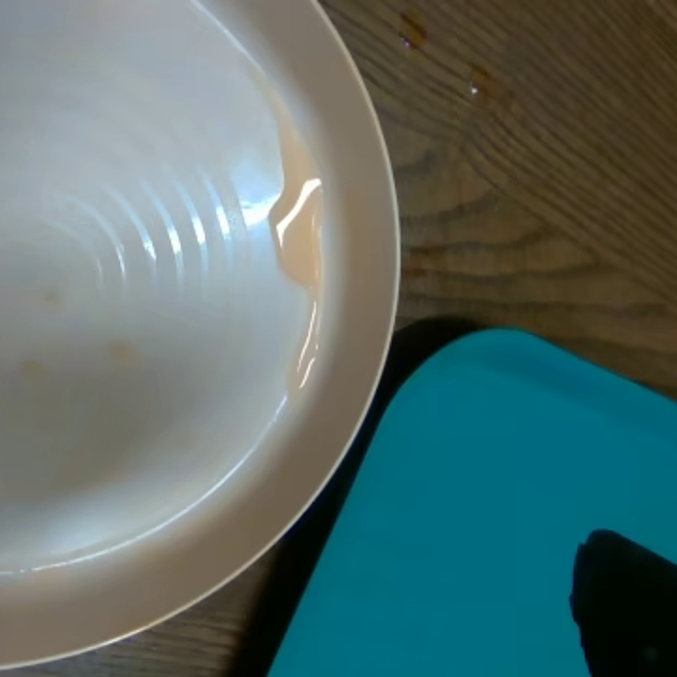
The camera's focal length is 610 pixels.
claw tip to the white plate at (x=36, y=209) distance - 4 inches.
